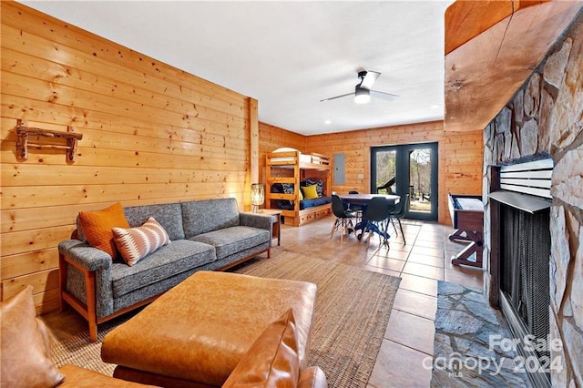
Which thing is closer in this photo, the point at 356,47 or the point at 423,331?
the point at 423,331

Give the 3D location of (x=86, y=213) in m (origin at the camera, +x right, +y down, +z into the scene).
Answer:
(-1.73, 0.17, 1.97)

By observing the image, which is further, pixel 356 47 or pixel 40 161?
pixel 356 47

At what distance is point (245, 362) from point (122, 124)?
285cm

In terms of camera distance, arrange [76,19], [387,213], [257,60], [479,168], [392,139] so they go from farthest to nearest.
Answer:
1. [392,139]
2. [479,168]
3. [387,213]
4. [257,60]
5. [76,19]

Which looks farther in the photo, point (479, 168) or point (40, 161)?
point (479, 168)

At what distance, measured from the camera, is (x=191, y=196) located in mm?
3252

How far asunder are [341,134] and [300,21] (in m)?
5.08

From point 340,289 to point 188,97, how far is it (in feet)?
10.0

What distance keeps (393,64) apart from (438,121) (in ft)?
11.5

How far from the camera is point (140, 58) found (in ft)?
8.73

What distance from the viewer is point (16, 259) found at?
6.26ft

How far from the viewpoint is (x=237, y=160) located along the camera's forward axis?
393 cm

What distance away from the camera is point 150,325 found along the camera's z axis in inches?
42.8

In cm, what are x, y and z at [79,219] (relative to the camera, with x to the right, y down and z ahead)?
(-177, 21, 194)

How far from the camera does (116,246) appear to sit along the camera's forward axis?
1.95 meters

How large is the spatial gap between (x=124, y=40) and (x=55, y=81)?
0.77m

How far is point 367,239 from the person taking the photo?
4.10 m

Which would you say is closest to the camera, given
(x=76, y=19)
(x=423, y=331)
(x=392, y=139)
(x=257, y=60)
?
(x=423, y=331)

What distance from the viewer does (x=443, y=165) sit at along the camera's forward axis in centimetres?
551

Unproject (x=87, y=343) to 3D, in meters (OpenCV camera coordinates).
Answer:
(-1.44, 1.06, 1.64)

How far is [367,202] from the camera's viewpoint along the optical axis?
3.88 m

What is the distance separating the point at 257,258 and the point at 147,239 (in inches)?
60.7
